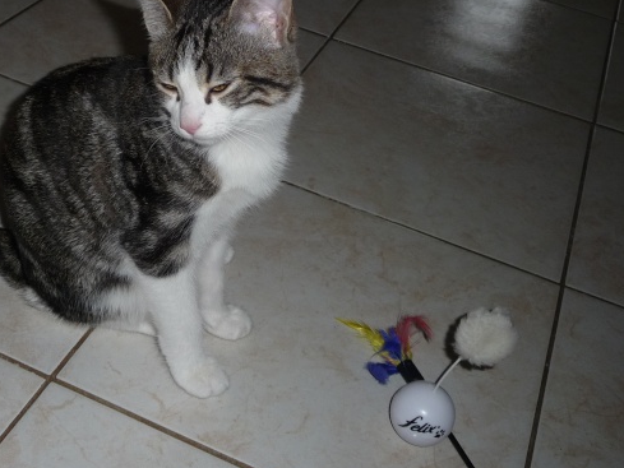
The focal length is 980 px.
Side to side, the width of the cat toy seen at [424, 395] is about 4 inches.
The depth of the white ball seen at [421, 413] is 24 inches.
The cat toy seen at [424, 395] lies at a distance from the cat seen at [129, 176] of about 9 inches.
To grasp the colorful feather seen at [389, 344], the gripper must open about 2 inches.
